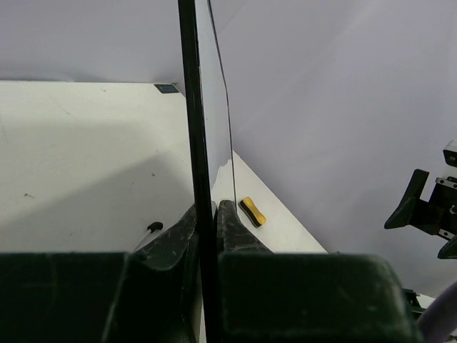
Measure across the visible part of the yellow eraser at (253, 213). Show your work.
Actual span ≈ 7.2 cm
Edge pixels: (242, 199), (262, 224)
Apparent span = √((262 - 242)² + (224 - 199)²) = 32 px
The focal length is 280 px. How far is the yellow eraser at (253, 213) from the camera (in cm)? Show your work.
Distance = focal length × actual span / apparent span = 280 × 7.2 / 32 = 63.0 cm
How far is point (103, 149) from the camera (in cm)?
44.0
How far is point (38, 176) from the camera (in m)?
0.330
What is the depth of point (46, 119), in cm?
39.4
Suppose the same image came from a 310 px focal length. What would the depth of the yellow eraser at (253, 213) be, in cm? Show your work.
Distance = focal length × actual span / apparent span = 310 × 7.2 / 32 = 69.8 cm
